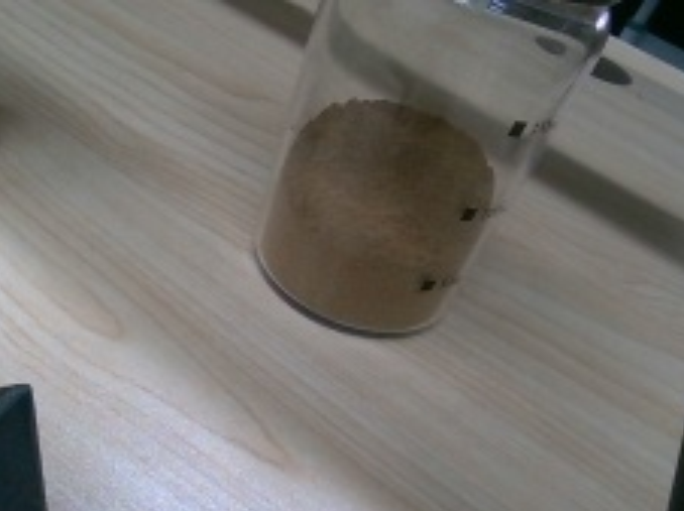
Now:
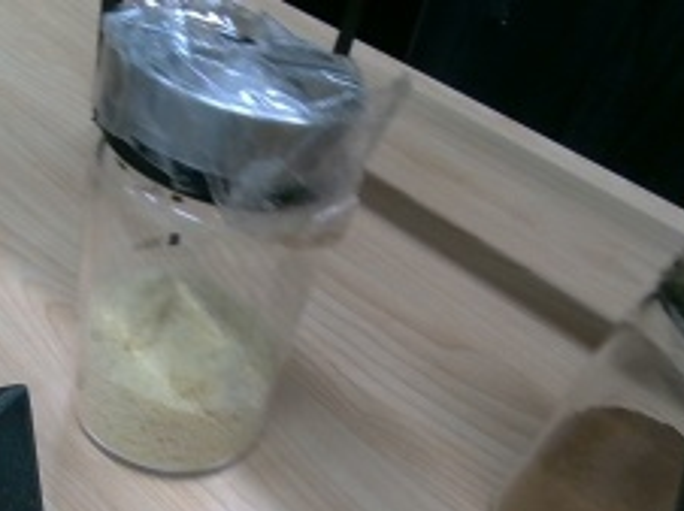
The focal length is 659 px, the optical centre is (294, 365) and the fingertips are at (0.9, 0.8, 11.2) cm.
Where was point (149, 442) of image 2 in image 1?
out of view
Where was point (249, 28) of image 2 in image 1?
out of view
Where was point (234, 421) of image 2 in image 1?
out of view
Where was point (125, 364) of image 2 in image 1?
out of view
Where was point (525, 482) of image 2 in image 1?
[277, 193]
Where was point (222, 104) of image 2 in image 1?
out of view
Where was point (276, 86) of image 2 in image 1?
out of view
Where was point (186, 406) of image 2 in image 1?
out of view
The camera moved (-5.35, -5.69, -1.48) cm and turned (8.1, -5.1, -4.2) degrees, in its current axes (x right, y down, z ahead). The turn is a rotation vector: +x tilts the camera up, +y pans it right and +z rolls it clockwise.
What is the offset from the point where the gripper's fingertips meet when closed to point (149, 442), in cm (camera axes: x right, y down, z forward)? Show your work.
Same point in image 1: out of view, so can't triangulate
Depth by eye: about 17.5 cm
Right of the camera = (x - centre x) * depth / focal length = (149 - 294) * 17.5 / 659 = -3.9 cm
Down from the camera = (y - centre y) * depth / focal length = (442 - 365) * 17.5 / 659 = 2.0 cm
From the fingertips = (right, down, depth) - fingertips = (-3.9, 2.0, 17.5) - (0.9, 0.8, 11.2) = (-4.8, 1.2, 6.3) cm
Between the fingers? no
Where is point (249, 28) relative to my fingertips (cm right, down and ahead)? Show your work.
Same point in image 1: out of view, so can't triangulate
Depth by eye: about 14.0 cm
Right of the camera = (x - centre x) * depth / focal length = (249 - 294) * 14.0 / 659 = -1.0 cm
Down from the camera = (y - centre y) * depth / focal length = (28 - 365) * 14.0 / 659 = -7.2 cm
From the fingertips = (right, down, depth) - fingertips = (-1.0, -7.2, 14.0) - (0.9, 0.8, 11.2) = (-1.9, -8.0, 2.8) cm
Between the fingers? no
